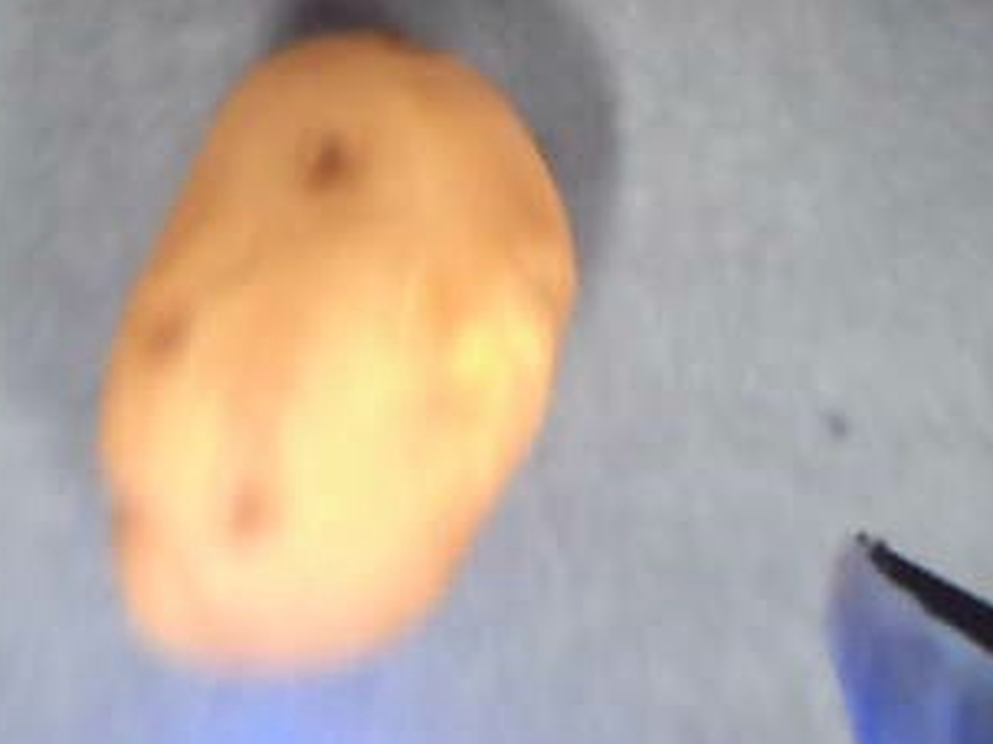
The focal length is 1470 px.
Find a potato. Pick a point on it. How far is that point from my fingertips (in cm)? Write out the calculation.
Where the fingertips would meet: at (345, 565), depth ≈ 13.4 cm
Potato: at (345, 316), depth ≈ 19.4 cm
Ahead = object depth - fingertip depth = 19.4 - 13.4 = 6.0 cm
Right of the fingertips ≈ 0.0 cm
Down from the fingertips ≈ -2.1 cm
Straight-line distance = √(ahead² + right² + down²) = √(6.0² + 0.0² + (-2.1)²) = 6.4 cm
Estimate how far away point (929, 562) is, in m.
0.244
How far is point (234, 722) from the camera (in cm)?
26.3
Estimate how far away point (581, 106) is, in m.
0.238
